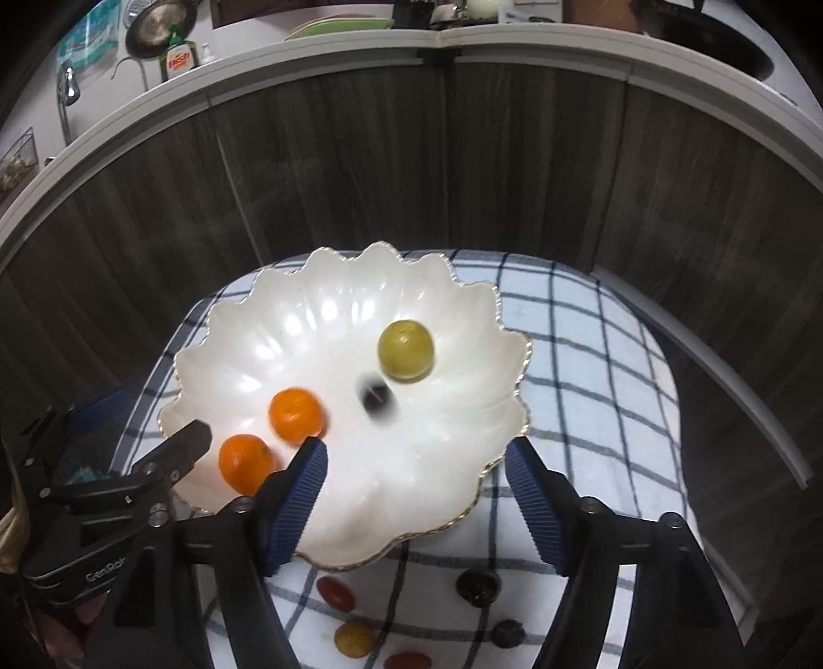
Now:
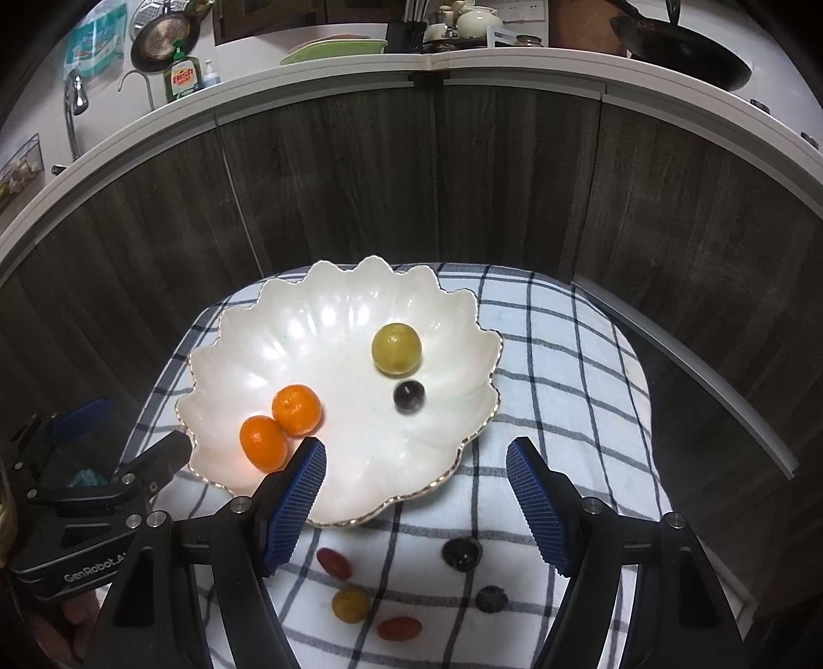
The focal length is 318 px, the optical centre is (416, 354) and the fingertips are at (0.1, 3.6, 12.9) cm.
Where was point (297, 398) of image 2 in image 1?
[297, 401]
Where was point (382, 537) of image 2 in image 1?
[390, 566]
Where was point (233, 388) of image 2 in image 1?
[223, 392]
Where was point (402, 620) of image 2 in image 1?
[410, 655]
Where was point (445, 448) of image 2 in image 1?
[464, 474]
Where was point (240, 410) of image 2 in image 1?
[231, 416]
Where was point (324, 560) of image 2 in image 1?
[324, 590]
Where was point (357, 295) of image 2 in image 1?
[361, 286]
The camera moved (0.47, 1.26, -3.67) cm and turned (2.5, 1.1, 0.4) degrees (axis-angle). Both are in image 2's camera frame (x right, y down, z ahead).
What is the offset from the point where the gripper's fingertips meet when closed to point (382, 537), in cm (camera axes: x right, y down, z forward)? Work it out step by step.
Match in image 1: (390, 566)
Lens distortion: too large to triangulate
Depth ≈ 20.8 cm
Right of the camera ≈ -2.5 cm
Down from the camera ≈ 13.6 cm
Offset = (right, down, depth) − fingertips = (-2.5, 13.6, 20.8) − (0.1, 3.6, 12.9) = (-2.6, 10.0, 7.9) cm
Between the fingers? no
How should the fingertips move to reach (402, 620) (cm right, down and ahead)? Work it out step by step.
Match in image 1: (410, 655)
Lens distortion: too large to triangulate
Depth ≈ 15.3 cm
Right of the camera ≈ -0.9 cm
Down from the camera ≈ 17.3 cm
Offset = (right, down, depth) − fingertips = (-0.9, 17.3, 15.3) − (0.1, 3.6, 12.9) = (-1.0, 13.7, 2.4) cm
Between the fingers? no
